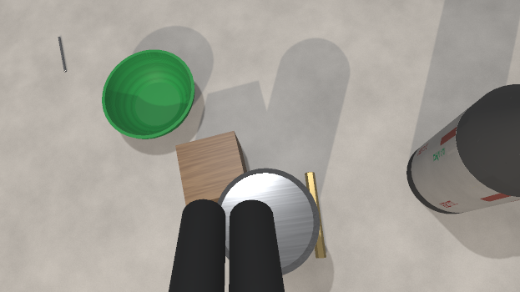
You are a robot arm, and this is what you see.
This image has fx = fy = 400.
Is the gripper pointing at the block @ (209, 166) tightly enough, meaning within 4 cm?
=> no
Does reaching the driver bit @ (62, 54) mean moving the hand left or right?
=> left
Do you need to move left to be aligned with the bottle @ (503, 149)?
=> no
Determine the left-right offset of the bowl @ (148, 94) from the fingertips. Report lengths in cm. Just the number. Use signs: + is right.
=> -8.5
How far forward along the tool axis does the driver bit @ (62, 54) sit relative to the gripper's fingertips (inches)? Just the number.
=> 13.4
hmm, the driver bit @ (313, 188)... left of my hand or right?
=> right
